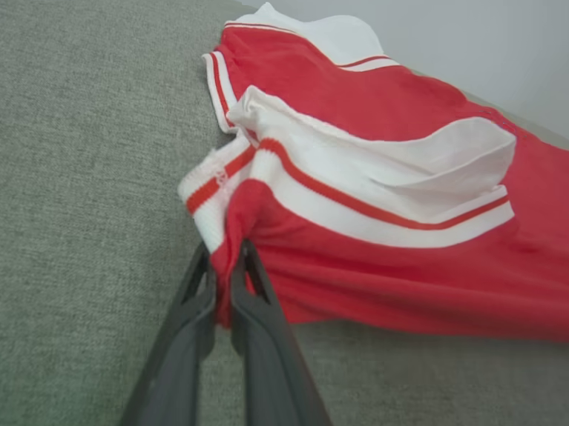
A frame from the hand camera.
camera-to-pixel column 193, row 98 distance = 17.5cm.
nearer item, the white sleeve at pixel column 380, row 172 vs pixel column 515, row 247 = The white sleeve at pixel column 380, row 172.
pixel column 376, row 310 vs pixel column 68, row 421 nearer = Pixel column 68, row 421.
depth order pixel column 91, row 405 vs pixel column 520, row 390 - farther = Pixel column 520, row 390.
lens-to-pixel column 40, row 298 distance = 9.4cm.
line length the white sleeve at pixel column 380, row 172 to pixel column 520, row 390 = 10.7cm.
